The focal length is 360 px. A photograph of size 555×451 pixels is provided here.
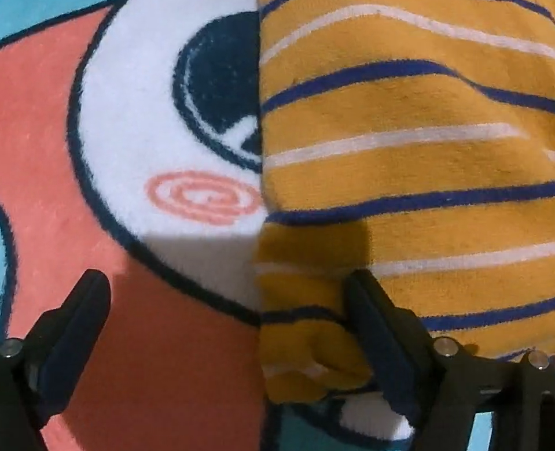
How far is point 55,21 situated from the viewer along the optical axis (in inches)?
6.26

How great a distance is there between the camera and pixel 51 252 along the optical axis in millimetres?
138

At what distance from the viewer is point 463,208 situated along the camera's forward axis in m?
0.102

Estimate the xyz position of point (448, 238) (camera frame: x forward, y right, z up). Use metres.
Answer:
(0.104, 0.054, -0.006)

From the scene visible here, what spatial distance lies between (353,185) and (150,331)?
9.7 cm

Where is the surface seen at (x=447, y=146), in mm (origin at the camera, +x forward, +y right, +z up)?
(101, 54, 23)

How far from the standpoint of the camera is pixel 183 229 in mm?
143

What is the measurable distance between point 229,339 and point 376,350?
0.218ft

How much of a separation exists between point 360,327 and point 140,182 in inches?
4.20

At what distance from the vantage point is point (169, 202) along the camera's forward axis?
0.475 feet

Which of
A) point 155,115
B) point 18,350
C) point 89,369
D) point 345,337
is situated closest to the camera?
point 18,350

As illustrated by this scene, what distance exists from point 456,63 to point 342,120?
4.8cm

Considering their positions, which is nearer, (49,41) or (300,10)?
(300,10)

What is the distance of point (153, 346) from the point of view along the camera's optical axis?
0.135 m

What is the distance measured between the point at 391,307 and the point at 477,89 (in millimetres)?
78

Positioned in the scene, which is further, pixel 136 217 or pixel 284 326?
pixel 136 217

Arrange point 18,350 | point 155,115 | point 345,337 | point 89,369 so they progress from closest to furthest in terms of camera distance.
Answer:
point 18,350
point 345,337
point 89,369
point 155,115

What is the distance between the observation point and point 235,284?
0.142 meters

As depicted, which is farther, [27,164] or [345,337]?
[27,164]

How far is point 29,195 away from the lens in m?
0.141

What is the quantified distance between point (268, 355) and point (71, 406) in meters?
0.095

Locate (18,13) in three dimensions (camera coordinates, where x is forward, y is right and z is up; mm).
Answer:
(159, -172, 139)

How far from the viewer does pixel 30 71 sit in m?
0.152
